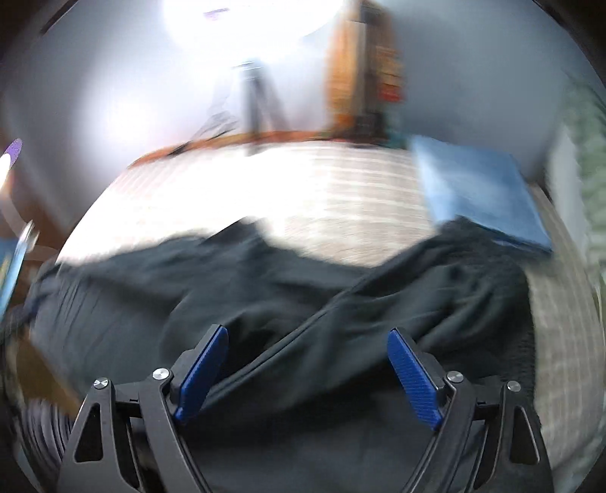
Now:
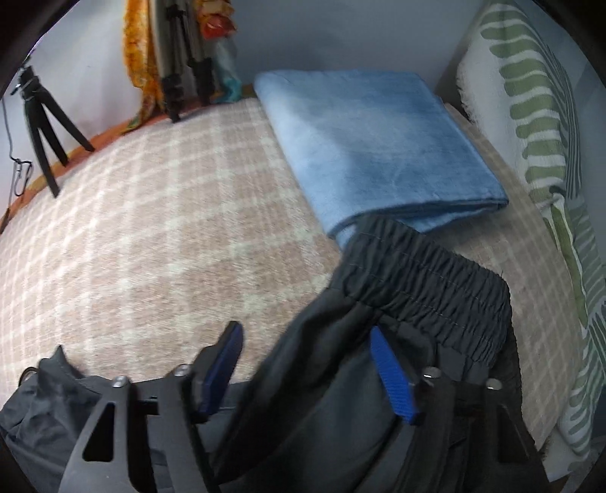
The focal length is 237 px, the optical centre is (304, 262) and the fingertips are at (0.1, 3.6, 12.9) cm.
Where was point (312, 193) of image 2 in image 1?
[435, 209]
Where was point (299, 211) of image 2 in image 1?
[427, 217]
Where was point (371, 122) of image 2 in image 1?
[474, 183]
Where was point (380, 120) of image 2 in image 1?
[479, 184]
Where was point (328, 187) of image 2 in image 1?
[443, 209]
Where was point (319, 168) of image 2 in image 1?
[440, 198]
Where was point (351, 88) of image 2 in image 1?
[466, 160]
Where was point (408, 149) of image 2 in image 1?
[491, 203]
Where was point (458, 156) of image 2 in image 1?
[522, 214]
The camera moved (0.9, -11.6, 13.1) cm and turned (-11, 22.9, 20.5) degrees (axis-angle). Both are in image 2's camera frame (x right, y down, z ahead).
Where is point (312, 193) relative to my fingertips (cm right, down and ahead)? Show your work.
In image 1: (435, 209)
Lens distortion: too large to triangulate
Depth ≈ 17.1 cm
Right of the camera = (x − centre x) × depth / focal length = (312 − 304) × 17.1 / 237 = 0.6 cm
Down from the camera = (y − centre y) × depth / focal length = (193 − 262) × 17.1 / 237 = -5.0 cm
From the fingertips = (right, down, depth) − fingertips = (0.6, -5.0, 17.1) − (0.1, 3.6, 12.9) = (0.5, -8.6, 4.2) cm
If I closed now, would that point be between the fingertips? no
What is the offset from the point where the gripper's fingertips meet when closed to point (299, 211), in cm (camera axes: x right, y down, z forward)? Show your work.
In image 1: (427, 217)
Lens distortion: too large to triangulate
Depth ≈ 18.4 cm
Right of the camera = (x − centre x) × depth / focal length = (299 − 304) × 18.4 / 237 = -0.4 cm
Down from the camera = (y − centre y) × depth / focal length = (211 − 262) × 18.4 / 237 = -4.0 cm
From the fingertips = (right, down, depth) − fingertips = (-0.4, -4.0, 18.4) − (0.1, 3.6, 12.9) = (-0.5, -7.6, 5.5) cm
If I closed now, would that point be between the fingertips? no
